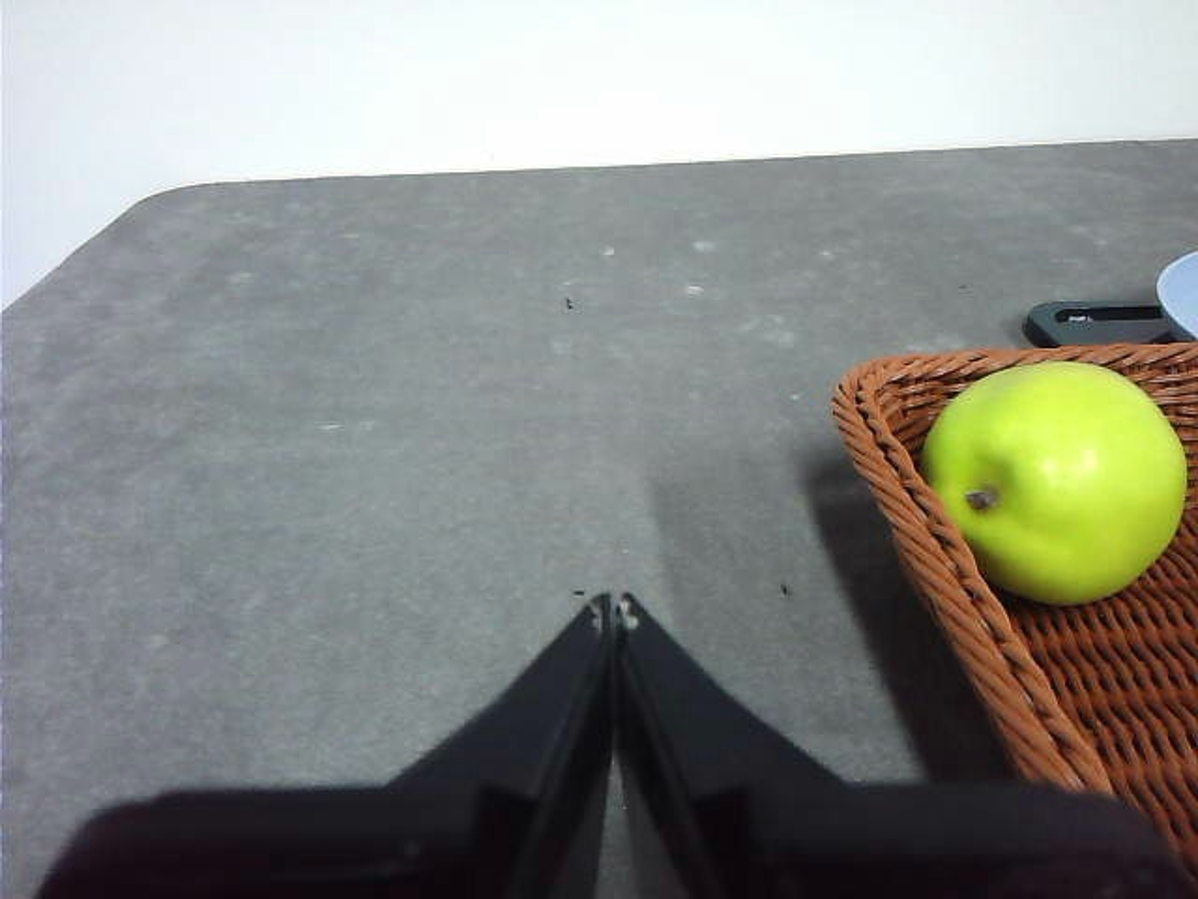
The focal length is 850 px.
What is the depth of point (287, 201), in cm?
68.7
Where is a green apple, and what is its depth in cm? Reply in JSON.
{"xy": [1054, 463], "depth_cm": 23.4}
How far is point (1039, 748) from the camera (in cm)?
17.9
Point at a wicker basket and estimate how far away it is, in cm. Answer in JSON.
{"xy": [1088, 688], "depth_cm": 24.7}
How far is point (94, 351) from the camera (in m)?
0.475
